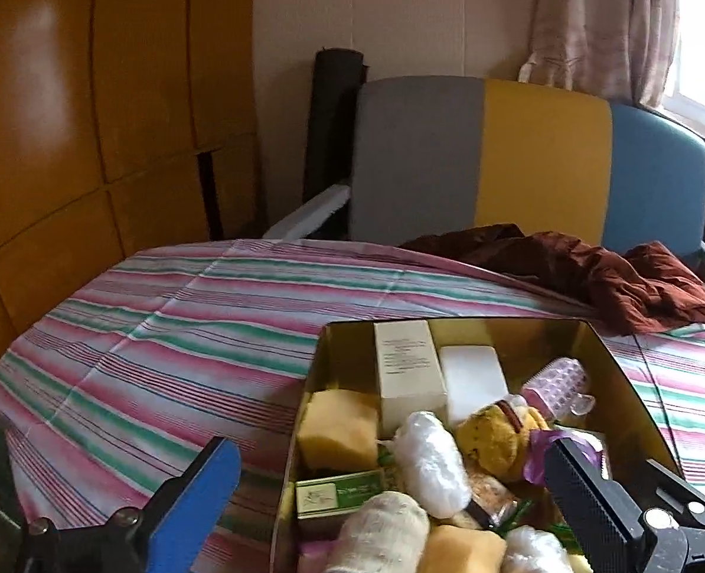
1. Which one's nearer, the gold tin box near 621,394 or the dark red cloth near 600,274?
gold tin box
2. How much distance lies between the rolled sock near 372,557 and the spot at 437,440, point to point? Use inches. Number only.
3.9
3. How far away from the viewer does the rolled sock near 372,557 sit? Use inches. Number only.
5.0
